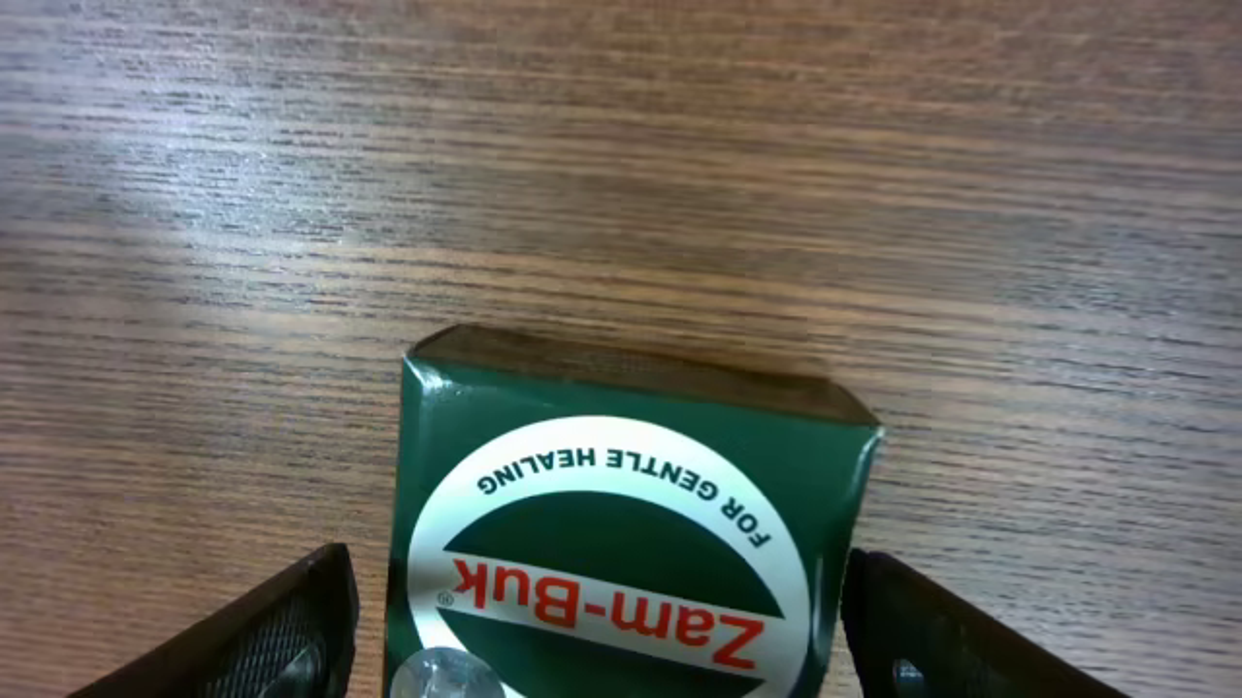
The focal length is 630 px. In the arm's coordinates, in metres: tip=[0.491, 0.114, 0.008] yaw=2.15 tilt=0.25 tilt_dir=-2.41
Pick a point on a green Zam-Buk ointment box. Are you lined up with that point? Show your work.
Green Zam-Buk ointment box: pixel (631, 483)
Spot straight below the gripper: (613, 577)
Gap right in the picture ≈ 0.004 m
Gap up in the picture ≈ 0.020 m
Picture right, in the arm's axes = (cos(yaw), sin(yaw)) = (cos(2.15), sin(2.15)) = (-0.547, 0.837)
Picture up, in the arm's axes = (-sin(yaw), cos(yaw)) = (-0.837, -0.547)
Move = gap right × picture right + gap up × picture up = 0.004 × (-0.547, 0.837) + 0.020 × (-0.837, -0.547) = (-0.019, -0.008) m
Goal = tip + move = (0.491, 0.114) + (-0.019, -0.008) = (0.472, 0.106) m
Length of the move = √((-0.019)² + (-0.008)²) = 0.021 m
Lined up (within 0.02 m)? 0.021 ≥ 0.02, so no
